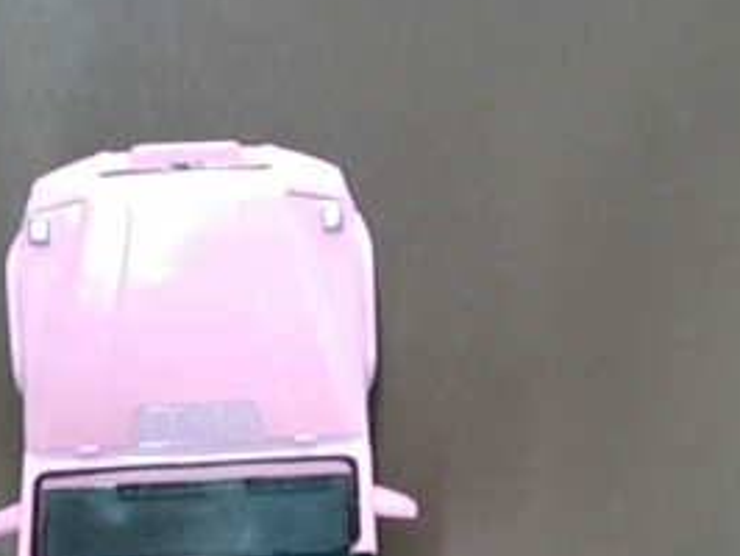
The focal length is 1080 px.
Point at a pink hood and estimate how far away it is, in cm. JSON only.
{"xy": [190, 348], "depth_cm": 15.0}
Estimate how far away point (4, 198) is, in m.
0.169
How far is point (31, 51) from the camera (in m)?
0.166
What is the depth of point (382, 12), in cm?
16.8
